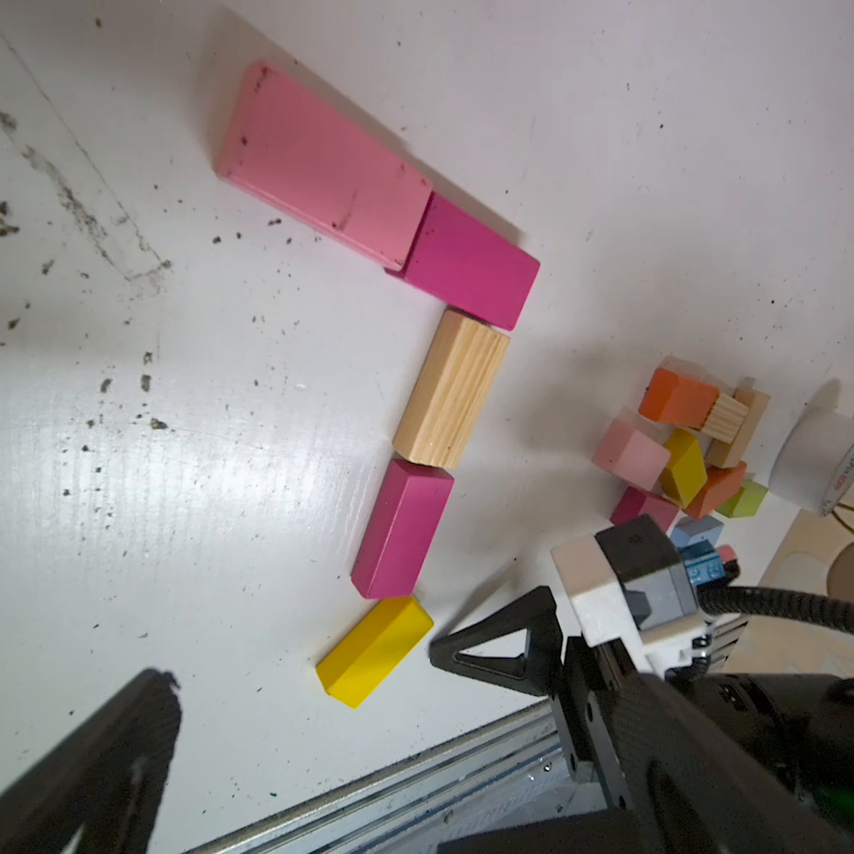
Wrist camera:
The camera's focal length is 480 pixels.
**Question:** What forward distance along the approach axis separates the fingertips from the wood block at 467,351?
(A) 6.2cm
(B) 12.1cm
(C) 24.0cm
**Answer:** B

**Question:** How far must the end effector travel sideways and vertically to aim directly at the pink block at 301,158?
(A) right 2.8cm, then down 9.0cm
(B) left 2.8cm, then up 9.0cm
(C) right 2.8cm, then up 9.0cm
(D) left 2.8cm, then down 9.0cm
**Answer:** B

**Question:** Can you confirm the magenta block at 467,265 lies to the right of the end effector?
(A) Yes
(B) No
**Answer:** A

